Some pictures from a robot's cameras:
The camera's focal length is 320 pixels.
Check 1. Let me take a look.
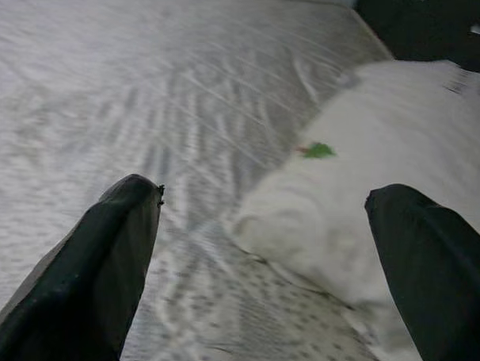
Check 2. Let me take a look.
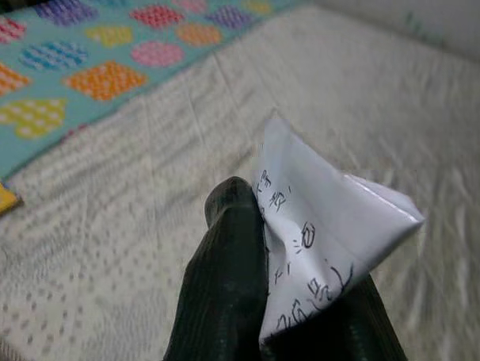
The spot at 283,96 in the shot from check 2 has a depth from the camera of 0.762 meters.
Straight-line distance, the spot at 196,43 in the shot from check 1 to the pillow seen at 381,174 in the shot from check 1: 0.710 meters.
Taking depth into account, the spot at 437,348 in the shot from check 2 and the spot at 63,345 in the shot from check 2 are 0.450 meters apart.
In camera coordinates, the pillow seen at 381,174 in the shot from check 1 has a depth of 0.377 meters.
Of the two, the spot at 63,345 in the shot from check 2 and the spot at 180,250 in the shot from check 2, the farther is the spot at 180,250 in the shot from check 2.
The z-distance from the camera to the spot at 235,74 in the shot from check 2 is 0.800 meters.
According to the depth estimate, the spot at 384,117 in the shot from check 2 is 0.763 meters from the camera.
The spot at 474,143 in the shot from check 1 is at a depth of 0.418 meters.
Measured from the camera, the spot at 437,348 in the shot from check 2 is 0.409 meters away.
